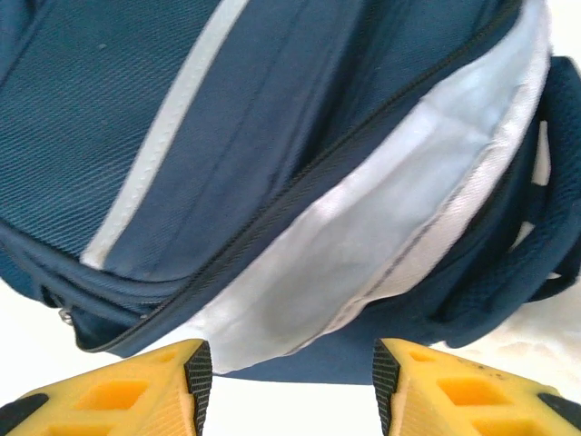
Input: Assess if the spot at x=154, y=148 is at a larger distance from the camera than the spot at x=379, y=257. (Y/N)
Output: Y
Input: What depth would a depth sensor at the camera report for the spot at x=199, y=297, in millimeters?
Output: ~110 millimetres
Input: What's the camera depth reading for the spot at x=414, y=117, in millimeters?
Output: ~103 millimetres
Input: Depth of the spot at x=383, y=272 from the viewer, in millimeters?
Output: ~111 millimetres
